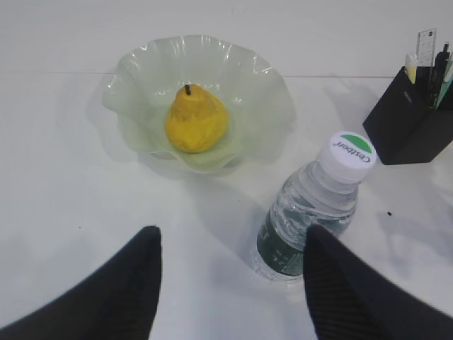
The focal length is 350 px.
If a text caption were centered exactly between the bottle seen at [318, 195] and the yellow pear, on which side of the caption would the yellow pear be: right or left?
Left
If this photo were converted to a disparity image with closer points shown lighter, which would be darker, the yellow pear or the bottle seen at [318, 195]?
The yellow pear
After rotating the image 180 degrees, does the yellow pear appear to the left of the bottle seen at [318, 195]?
No
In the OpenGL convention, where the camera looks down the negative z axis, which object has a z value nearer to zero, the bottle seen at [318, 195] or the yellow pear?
The bottle
